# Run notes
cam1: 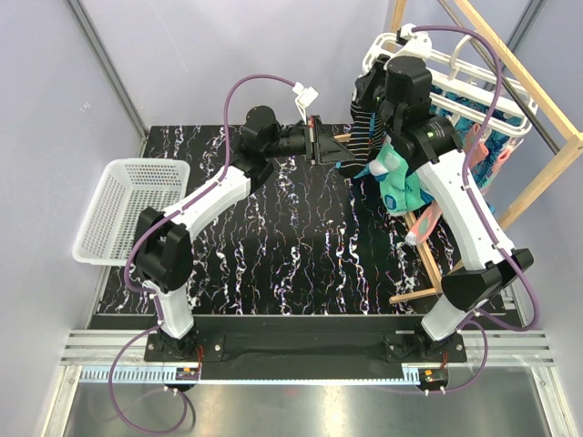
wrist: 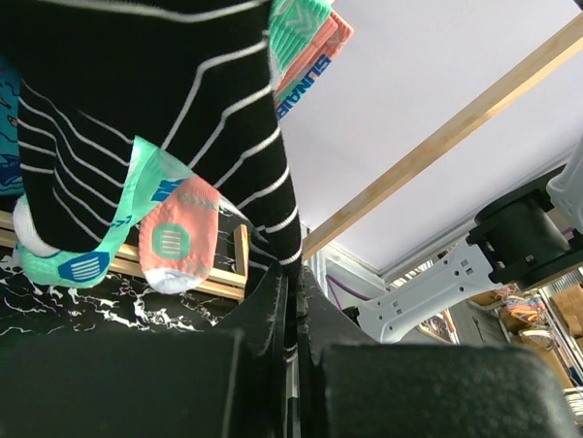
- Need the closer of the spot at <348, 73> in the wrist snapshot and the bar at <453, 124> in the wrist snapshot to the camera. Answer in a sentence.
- The bar at <453, 124> in the wrist snapshot sits closer.
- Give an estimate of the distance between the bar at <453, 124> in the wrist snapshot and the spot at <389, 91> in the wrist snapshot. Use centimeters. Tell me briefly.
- Looks like 28.0 cm.
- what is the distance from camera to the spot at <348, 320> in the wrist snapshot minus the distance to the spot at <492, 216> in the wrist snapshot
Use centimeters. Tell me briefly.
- Something like -30.8 cm.
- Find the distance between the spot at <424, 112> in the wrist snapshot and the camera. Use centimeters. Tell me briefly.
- About 66.4 cm.
